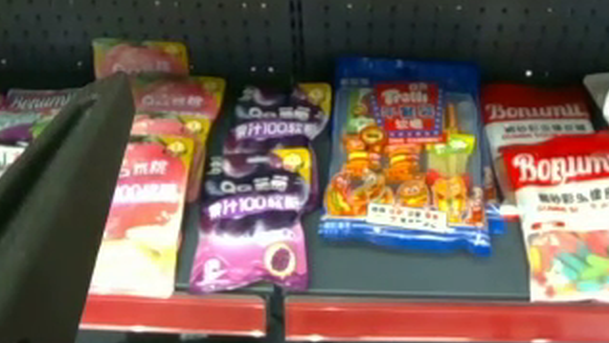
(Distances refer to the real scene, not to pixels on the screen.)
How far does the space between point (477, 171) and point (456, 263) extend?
3.88 inches

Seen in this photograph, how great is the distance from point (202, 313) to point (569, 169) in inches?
14.82

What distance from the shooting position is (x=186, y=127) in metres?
0.683

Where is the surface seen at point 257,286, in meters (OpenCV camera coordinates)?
(-0.043, 0.104, 0.583)

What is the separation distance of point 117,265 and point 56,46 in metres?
0.312

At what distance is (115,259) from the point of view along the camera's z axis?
0.602m

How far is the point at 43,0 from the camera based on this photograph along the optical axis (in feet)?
2.340

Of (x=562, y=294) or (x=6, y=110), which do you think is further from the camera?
(x=6, y=110)

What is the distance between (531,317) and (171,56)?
486 mm

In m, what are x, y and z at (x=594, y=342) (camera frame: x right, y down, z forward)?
(0.266, 0.156, 0.579)

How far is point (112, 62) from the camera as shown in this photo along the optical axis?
753 millimetres

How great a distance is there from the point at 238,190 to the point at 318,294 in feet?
0.450

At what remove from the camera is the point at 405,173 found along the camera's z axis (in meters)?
0.625

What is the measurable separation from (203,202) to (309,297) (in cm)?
14.8

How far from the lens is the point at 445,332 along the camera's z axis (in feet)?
1.914

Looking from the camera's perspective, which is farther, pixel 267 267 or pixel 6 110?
pixel 6 110

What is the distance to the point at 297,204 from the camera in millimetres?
630

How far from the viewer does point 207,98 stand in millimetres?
726

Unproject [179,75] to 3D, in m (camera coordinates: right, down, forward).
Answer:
(-0.151, -0.115, 0.754)

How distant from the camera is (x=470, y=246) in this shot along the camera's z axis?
0.587 meters
